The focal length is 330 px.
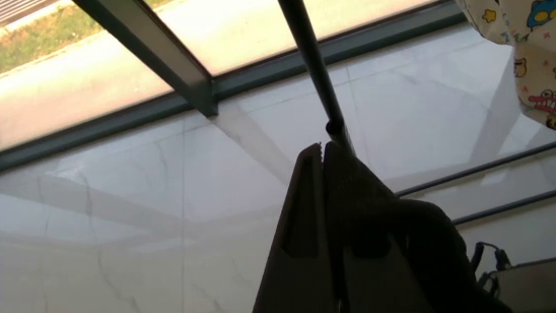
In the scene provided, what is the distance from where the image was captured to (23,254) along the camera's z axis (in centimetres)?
132.8

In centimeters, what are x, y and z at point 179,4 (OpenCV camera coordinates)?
(-30.3, -46.8, 104.6)

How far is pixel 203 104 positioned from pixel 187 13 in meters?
0.29

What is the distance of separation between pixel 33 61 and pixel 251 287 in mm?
1039

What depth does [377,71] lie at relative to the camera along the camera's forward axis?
115.5cm

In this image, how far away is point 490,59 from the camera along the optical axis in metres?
1.07

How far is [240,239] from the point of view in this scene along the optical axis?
112.0cm

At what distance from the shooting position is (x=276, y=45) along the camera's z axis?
1.19 meters

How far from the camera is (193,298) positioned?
43.15 inches

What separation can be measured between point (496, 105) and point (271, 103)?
29.57 inches

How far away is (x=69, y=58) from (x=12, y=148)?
529 mm

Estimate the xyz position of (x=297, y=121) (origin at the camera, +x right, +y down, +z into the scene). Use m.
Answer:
(0.074, -0.124, 1.182)

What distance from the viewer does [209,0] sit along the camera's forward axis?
1043mm

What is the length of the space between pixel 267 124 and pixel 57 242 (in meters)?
0.93

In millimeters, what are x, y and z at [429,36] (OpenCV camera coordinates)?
(535, -423, 1144)

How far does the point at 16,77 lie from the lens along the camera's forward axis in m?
1.20

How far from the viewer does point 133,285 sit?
3.820 ft

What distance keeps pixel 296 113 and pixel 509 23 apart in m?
0.79
